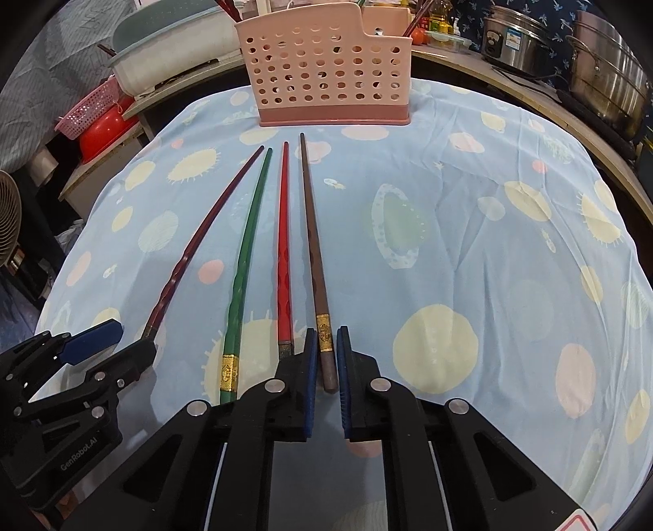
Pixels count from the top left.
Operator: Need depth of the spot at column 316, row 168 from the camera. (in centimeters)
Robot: Roughly 20.3 cm.
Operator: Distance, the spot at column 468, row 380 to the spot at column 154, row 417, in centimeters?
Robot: It comes to 17.8 cm.
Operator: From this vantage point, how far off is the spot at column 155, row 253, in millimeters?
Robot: That's 175 mm.
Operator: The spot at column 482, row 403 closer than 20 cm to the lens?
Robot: Yes.
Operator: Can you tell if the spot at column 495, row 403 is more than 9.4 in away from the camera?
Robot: No.
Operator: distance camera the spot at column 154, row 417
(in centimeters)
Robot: The camera is 10.7 cm from the spot at column 154, row 417.
